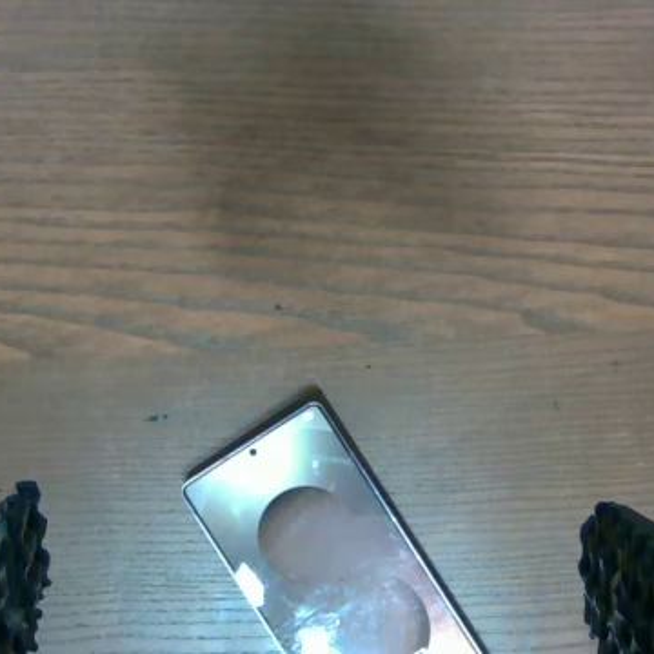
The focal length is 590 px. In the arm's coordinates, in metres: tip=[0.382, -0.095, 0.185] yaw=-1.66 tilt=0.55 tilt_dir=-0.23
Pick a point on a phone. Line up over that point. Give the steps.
Phone: pixel (336, 580)
Going straight down, the gripper lands at: (295, 435)
Gap right in the picture ≈ 0.020 m
Gap up in the picture ≈ -0.067 m
Picture right, in the arm's axes = (cos(yaw), sin(yaw)) = (cos(-1.66), sin(-1.66)) = (-0.089, -0.996)
Picture up, in the arm's axes = (-sin(yaw), cos(yaw)) = (0.996, -0.089)
Move = gap right × picture right + gap up × picture up = 0.020 × (-0.089, -0.996) + (-0.067) × (0.996, -0.089) = (-0.069, -0.014) m
Goal = tip + move = (0.382, -0.095) + (-0.069, -0.014) = (0.313, -0.109) m
Length of the move = √((-0.069)² + (-0.014)²) = 0.070 m
Lined up before moving (within 0.02 m)? 0.070 ≥ 0.02, so no
